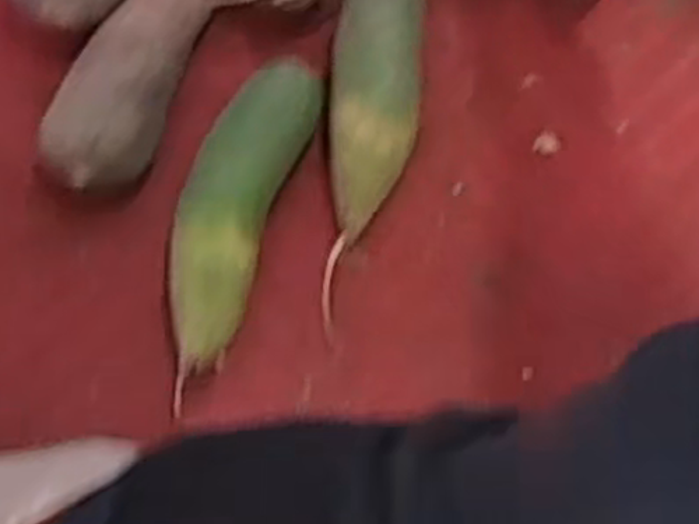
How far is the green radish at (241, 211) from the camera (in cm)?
67.0
